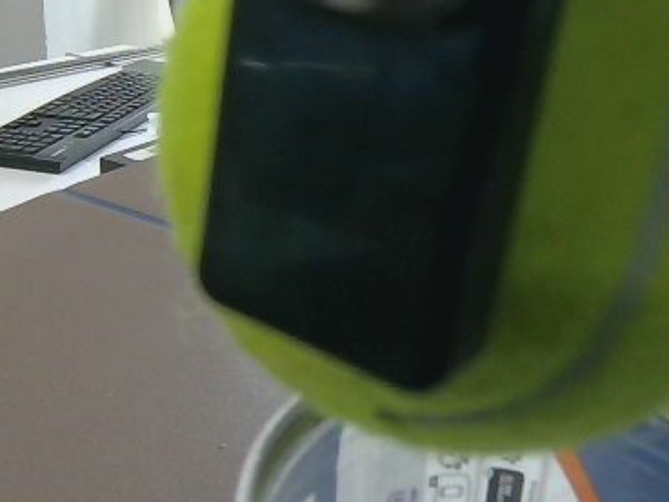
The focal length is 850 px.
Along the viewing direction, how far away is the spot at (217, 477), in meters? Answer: 0.426 meters
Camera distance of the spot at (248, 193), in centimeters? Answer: 8.8 centimeters
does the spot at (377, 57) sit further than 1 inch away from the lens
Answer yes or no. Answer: yes
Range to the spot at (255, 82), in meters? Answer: 0.083 meters
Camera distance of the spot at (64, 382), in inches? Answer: 19.6 inches
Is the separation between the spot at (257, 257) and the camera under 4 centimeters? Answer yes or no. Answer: no
